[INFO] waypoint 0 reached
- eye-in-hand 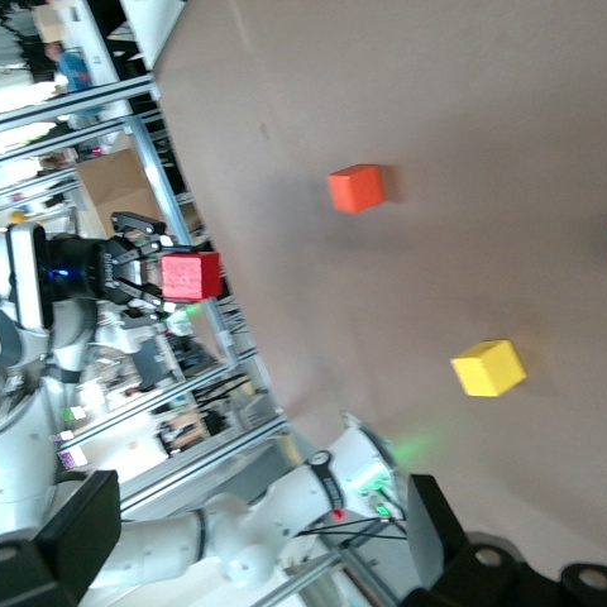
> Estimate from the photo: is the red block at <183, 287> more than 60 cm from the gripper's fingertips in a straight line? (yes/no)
No.
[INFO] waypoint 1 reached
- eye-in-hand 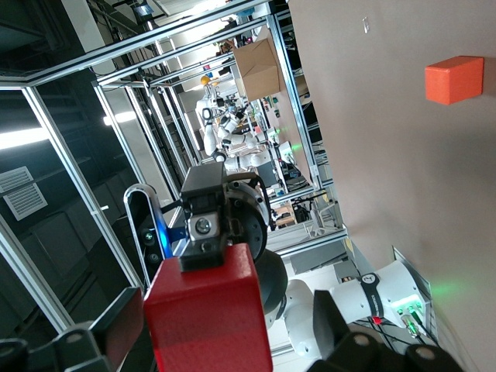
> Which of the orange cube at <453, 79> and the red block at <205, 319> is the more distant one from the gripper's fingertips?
orange cube
